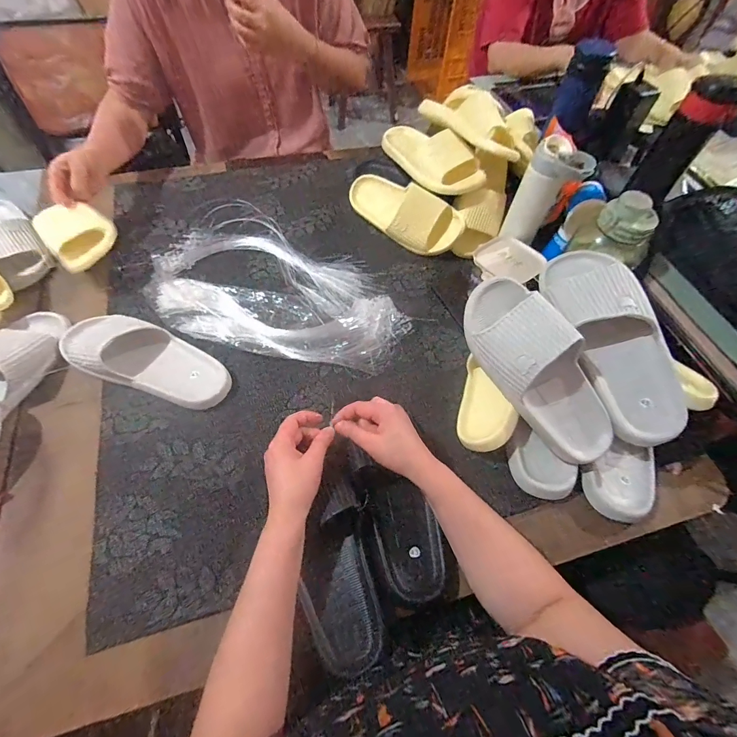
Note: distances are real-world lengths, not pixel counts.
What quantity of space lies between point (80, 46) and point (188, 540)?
2.32m

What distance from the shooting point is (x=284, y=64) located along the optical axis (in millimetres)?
851

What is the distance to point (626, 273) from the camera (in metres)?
0.53

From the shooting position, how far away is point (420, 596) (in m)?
0.44

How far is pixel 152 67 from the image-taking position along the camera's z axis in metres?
0.80

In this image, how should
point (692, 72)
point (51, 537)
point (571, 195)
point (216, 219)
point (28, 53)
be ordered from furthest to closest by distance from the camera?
point (28, 53) > point (692, 72) > point (216, 219) > point (571, 195) > point (51, 537)

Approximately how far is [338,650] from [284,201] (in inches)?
32.57

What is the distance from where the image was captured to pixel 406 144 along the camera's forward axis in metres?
0.76

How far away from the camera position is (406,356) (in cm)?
63.6

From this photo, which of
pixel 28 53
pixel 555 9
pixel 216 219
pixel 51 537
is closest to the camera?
pixel 51 537

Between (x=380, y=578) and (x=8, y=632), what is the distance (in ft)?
1.41

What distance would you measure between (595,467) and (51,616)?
71.9 centimetres

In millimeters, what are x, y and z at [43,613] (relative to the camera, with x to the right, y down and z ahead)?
(-392, 295, 447)

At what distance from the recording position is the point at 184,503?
0.50 metres

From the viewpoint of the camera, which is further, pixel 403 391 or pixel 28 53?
pixel 28 53

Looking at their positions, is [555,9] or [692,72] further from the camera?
[555,9]

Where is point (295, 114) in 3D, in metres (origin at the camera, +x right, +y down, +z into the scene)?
(-0.177, -0.611, 0.914)

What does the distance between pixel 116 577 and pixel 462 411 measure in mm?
492

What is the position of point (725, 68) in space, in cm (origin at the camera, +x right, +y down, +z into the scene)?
(98.5, -83.0, 107.4)

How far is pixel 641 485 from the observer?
1.745ft

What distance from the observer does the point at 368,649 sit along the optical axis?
404 millimetres

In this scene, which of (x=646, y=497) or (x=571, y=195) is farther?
(x=571, y=195)

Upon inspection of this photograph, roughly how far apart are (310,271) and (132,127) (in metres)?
0.50
